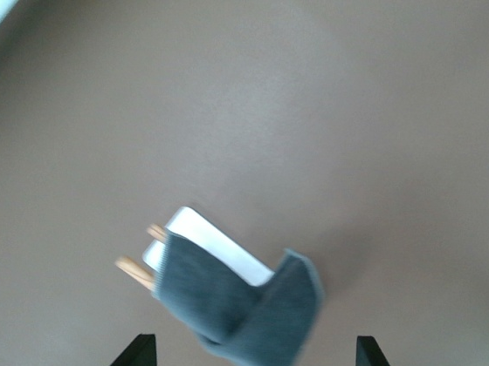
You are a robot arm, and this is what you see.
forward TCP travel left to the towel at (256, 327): 8.5 in
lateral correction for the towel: left: 0.7 in
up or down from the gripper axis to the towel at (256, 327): down
